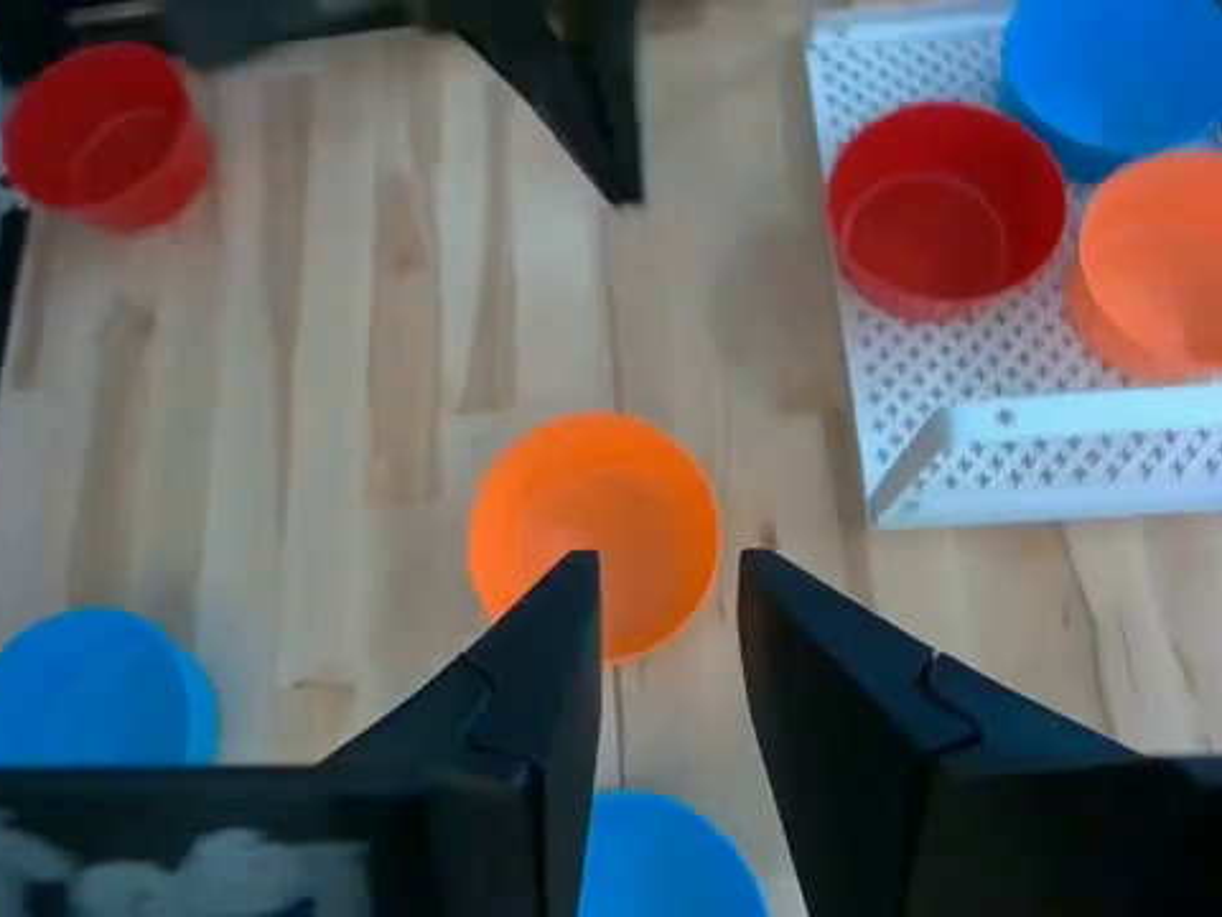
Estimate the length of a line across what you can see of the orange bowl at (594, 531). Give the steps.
Actual size: about 12.4 cm
Edge pixels: (477, 481), (713, 578)
Apparent size = sqrt((713 - 477)^2 + (578 - 481)^2) = 255 px
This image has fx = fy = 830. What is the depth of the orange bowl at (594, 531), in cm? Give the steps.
Depth = focal length * actual size / apparent size = 830 * 12.4 / 255 = 40.4 cm
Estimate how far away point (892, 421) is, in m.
0.433
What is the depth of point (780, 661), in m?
0.091
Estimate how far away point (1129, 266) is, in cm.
44.1
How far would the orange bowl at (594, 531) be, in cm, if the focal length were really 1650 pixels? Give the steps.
Depth = focal length * actual size / apparent size = 1650 * 12.4 / 255 = 80.2 cm
